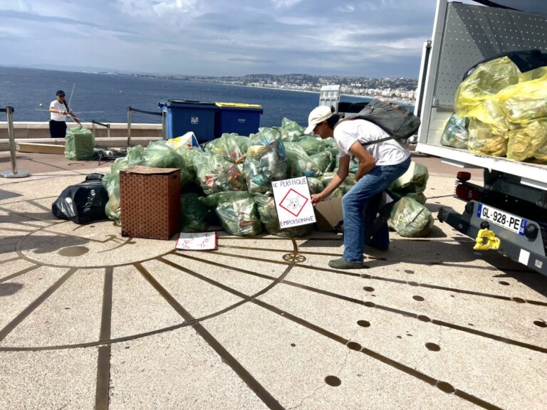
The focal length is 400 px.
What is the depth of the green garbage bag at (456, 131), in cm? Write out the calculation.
Opposite edges: (454, 112), (454, 147)
Physical size ≈ 35.5 cm
Size in the image = 147 - 112 = 35 px
Distance = focal length × physical size / size in the image = 400 × 35.5 / 35 = 405.7 cm
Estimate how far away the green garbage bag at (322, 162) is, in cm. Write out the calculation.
Opposite edges: (317, 152), (331, 170)
Physical size ≈ 29.9 cm
Size in the image = √((331 - 317)² + (170 - 152)²) = 23 px
Distance = focal length × physical size / size in the image = 400 × 29.9 / 23 = 520.0 cm
